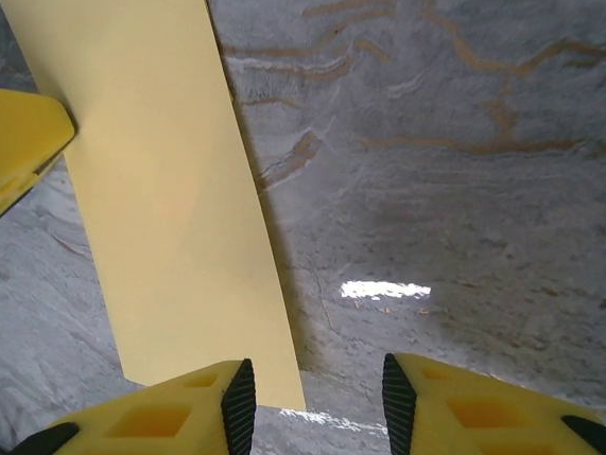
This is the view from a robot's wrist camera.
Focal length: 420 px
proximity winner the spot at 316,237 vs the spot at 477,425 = the spot at 477,425
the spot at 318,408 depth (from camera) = 13.6 cm
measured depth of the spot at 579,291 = 8.1 cm
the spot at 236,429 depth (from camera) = 7.8 cm
